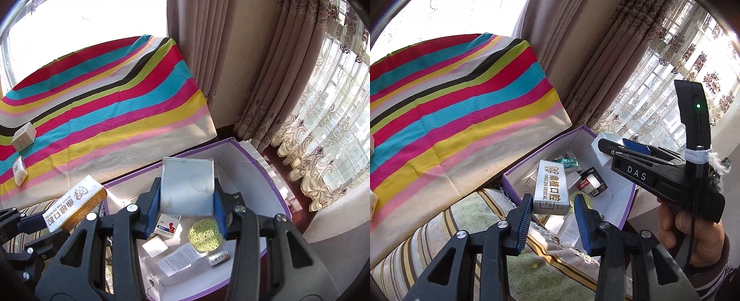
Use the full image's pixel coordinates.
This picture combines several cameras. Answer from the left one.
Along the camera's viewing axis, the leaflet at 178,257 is 0.215 m out.
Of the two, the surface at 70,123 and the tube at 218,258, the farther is the surface at 70,123.
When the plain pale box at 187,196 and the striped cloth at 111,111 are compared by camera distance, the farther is the striped cloth.
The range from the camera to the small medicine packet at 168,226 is 0.251 m.
